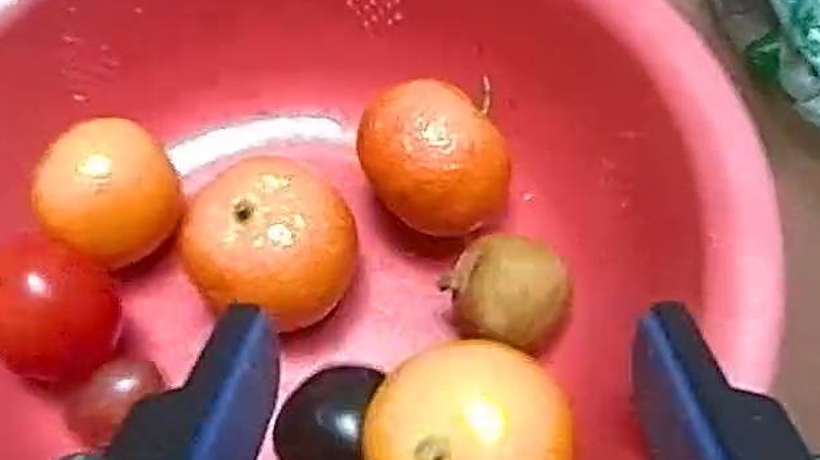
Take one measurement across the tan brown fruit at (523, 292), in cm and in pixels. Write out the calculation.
Actual size ~ 2.7 cm
Opposite edges: (446, 275), (569, 303)
Apparent size = sqrt((569 - 446)**2 + (303 - 275)**2) = 126 px
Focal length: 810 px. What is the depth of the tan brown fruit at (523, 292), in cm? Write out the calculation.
Distance from the camera = focal length * actual size / apparent size = 810 * 2.7 / 126 = 17.4 cm
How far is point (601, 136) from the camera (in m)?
0.181
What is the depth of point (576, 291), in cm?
17.8
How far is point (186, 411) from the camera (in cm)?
9.1
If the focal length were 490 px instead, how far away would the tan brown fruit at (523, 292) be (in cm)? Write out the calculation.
Distance from the camera = focal length * actual size / apparent size = 490 * 2.7 / 126 = 10.5 cm
